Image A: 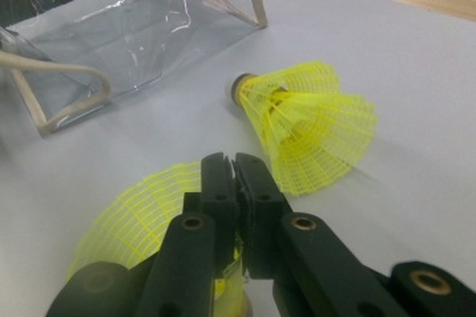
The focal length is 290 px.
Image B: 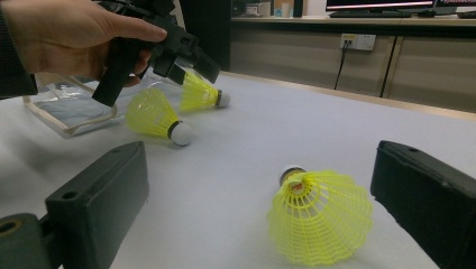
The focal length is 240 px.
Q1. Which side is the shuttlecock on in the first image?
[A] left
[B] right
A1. B

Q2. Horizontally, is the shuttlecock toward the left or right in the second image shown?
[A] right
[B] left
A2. B

